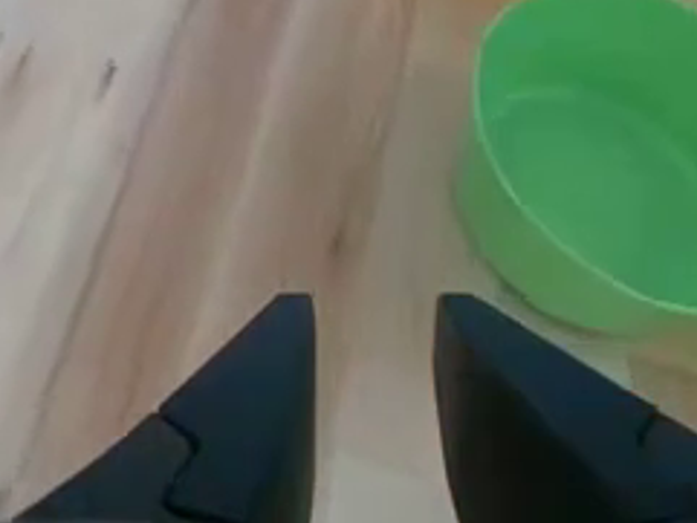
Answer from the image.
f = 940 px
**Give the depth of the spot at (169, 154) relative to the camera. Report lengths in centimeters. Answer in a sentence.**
The spot at (169, 154) sits 28.9 centimetres from the camera.

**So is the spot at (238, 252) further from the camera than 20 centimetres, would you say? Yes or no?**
yes

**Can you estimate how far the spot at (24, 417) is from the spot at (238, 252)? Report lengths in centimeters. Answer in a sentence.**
From the spot at (238, 252) to the spot at (24, 417) it is 7.7 centimetres.

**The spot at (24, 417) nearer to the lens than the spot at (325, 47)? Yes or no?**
yes

